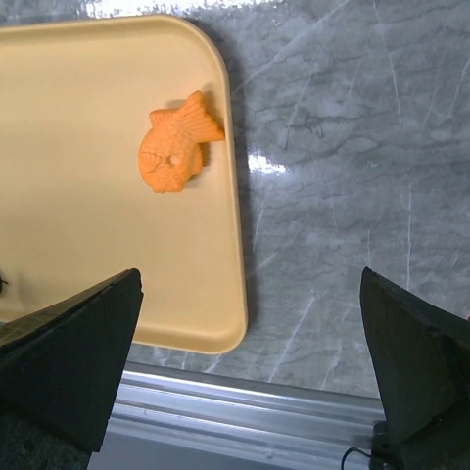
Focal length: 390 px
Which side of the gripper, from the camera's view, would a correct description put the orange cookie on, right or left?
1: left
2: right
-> 1
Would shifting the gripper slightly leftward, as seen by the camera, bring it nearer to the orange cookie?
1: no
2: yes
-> 2
